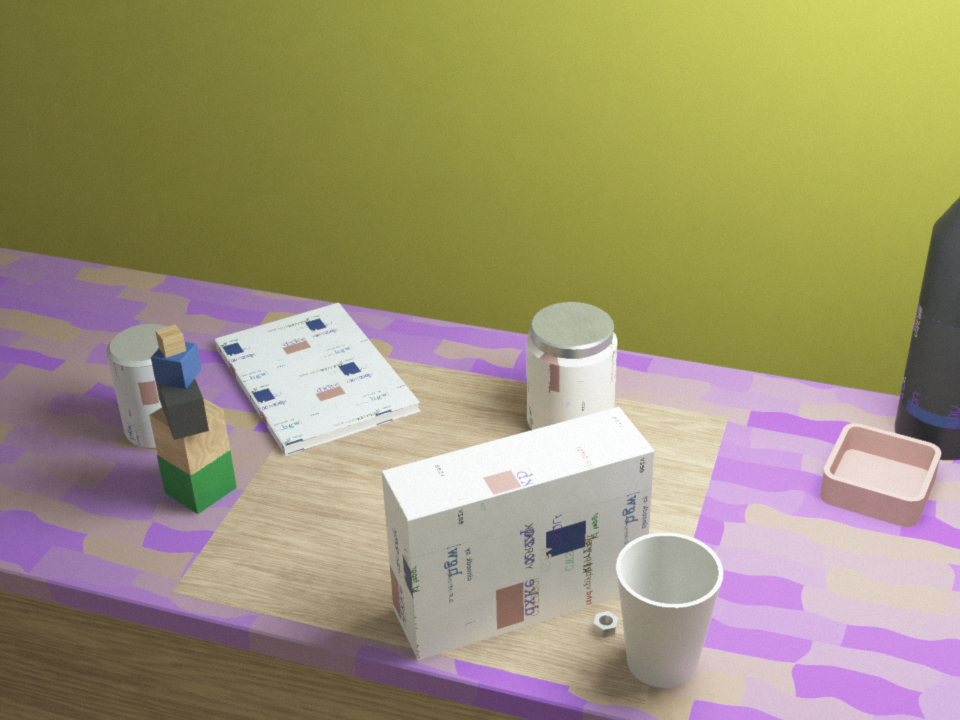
Operator: Across, is the block near (183, 409) bigger than 0.07 ft?
(A) No
(B) Yes
Robot: B
Operator: How far into the scene is the cube near (192, 446), counting from the camera?
(A) 7 ft
(B) 4 ft
(C) 12 ft
Robot: B
Operator: Determine whether the box near (514, 529) is narrower than 0.38 ft.
(A) Yes
(B) No
Robot: B
